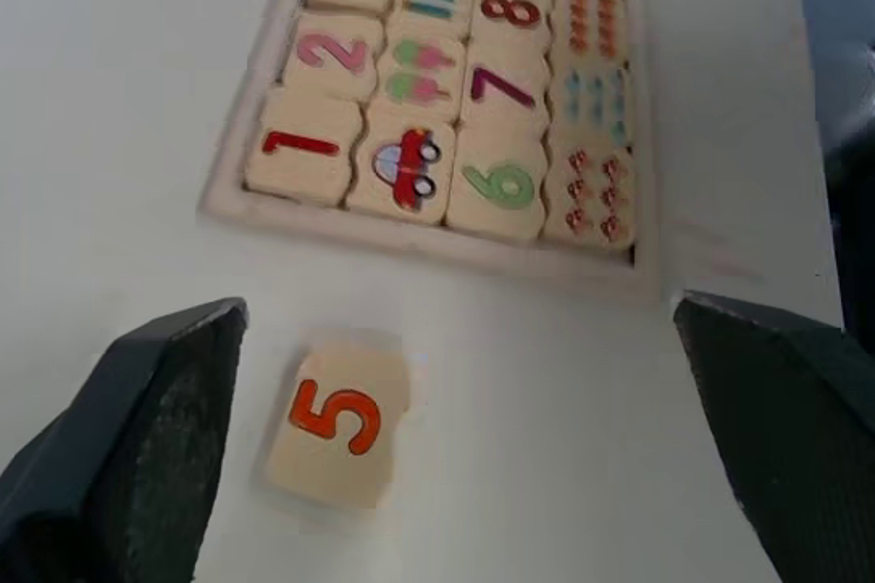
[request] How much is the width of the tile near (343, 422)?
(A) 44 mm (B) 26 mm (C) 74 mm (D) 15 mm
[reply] B
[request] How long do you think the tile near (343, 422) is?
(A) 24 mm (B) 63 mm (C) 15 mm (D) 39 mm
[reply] D
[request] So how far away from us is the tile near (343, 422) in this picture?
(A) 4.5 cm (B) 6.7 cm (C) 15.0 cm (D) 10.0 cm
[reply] C
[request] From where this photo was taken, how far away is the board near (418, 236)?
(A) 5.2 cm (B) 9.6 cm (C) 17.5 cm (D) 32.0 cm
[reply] C
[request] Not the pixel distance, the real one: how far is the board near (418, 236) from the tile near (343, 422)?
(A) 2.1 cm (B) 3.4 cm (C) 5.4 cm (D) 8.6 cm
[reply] C
